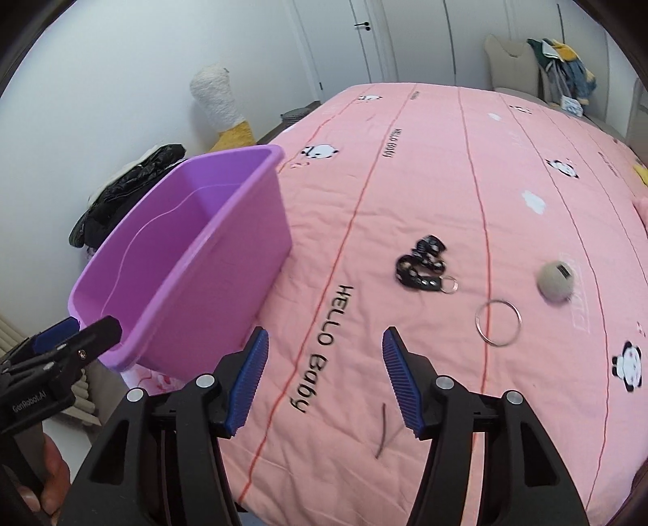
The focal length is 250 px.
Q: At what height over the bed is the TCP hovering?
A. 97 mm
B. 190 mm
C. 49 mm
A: B
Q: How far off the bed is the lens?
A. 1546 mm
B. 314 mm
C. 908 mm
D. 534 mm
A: B
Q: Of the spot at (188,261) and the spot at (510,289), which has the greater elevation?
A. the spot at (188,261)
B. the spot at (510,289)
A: A
